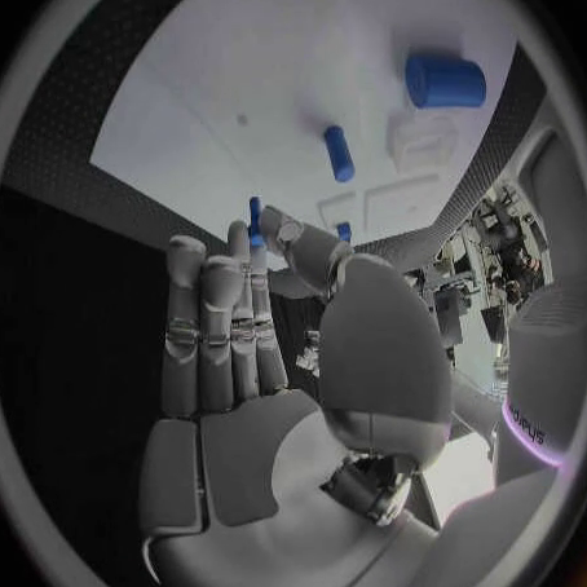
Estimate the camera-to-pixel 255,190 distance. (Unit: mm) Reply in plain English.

I'd estimate 180 mm.

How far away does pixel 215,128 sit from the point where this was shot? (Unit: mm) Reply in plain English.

Approximately 104 mm.

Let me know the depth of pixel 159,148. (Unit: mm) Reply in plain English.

I'd estimate 102 mm.

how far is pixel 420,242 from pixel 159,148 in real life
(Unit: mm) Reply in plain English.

Close to 530 mm.

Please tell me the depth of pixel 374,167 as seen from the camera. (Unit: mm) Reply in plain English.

I'd say 164 mm.

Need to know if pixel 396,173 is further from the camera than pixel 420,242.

No

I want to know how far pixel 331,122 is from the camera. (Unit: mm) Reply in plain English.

116 mm or so.

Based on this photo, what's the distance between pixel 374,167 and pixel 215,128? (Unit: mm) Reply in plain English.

My estimate is 163 mm.

